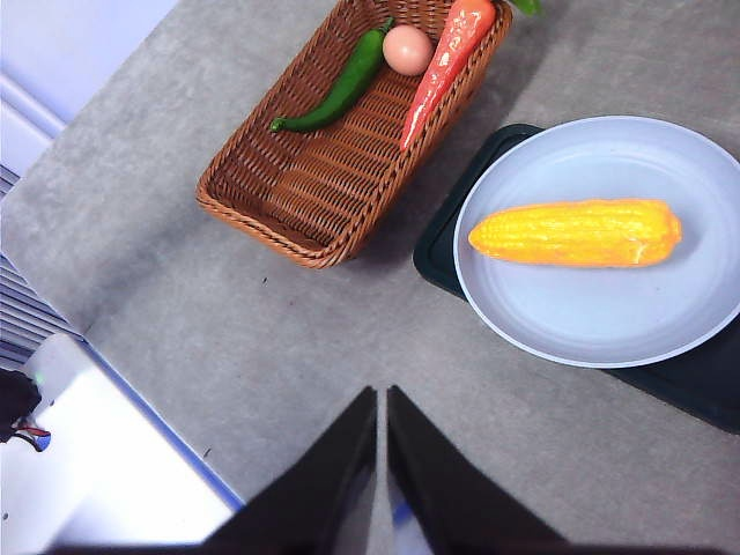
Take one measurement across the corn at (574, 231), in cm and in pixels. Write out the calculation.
Real span ≈ 4.2 cm
Edge pixels: (574, 202), (574, 265)
Apparent span = 265 − 202 = 63 px
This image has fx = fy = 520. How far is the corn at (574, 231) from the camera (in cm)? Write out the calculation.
Distance from the camera = focal length × real span / apparent span = 520 × 4.2 / 63 = 34.7 cm
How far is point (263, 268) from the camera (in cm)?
49.6
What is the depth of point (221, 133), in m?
0.614
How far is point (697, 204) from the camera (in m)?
0.362
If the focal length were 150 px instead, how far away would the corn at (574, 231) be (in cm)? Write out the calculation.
Distance from the camera = focal length × real span / apparent span = 150 × 4.2 / 63 = 10.0 cm
